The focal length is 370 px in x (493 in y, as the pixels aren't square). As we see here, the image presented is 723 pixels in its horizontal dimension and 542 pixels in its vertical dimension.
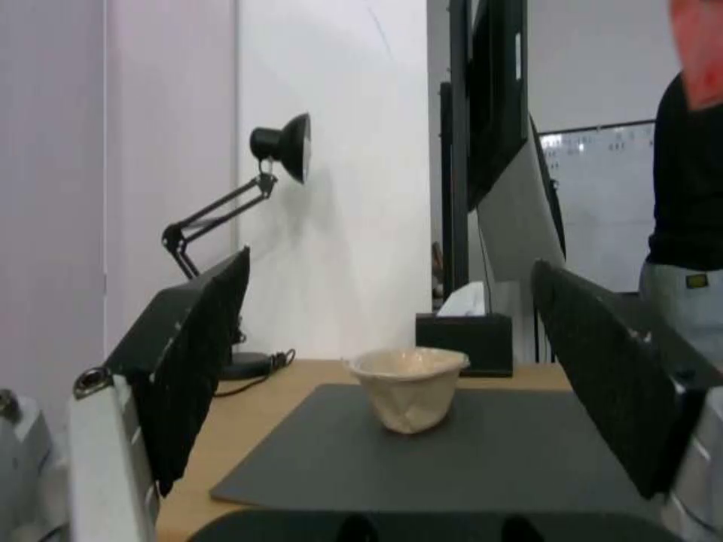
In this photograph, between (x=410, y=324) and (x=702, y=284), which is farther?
(x=702, y=284)

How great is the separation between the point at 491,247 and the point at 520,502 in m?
1.913

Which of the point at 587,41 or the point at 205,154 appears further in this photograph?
the point at 587,41

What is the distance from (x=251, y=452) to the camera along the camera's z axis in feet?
1.413

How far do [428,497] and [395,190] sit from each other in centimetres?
68.6

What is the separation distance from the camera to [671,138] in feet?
3.986

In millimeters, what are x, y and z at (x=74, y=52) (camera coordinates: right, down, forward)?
(-742, -430, 945)

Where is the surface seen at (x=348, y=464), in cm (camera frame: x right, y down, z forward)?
(-1.2, 16.0, 40.2)

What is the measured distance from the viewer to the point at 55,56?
2.922 feet

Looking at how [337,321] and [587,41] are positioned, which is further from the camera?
[587,41]

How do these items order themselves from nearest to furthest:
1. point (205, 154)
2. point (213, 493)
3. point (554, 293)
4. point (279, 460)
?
point (554, 293)
point (213, 493)
point (279, 460)
point (205, 154)

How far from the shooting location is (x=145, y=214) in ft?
3.358

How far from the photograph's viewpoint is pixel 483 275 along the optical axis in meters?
2.929

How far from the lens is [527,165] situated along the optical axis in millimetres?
1725

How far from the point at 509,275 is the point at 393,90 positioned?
4.625 ft

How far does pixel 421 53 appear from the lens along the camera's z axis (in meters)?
0.942

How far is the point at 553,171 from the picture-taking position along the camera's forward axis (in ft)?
8.671

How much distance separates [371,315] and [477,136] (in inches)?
20.10

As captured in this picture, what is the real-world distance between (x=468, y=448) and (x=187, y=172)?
909 millimetres

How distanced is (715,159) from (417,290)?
1011 mm

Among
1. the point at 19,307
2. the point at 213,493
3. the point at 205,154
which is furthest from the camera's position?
the point at 205,154

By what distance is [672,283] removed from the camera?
3.944 feet

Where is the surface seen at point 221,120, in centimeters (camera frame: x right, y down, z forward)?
(-37.4, -30.9, 99.2)
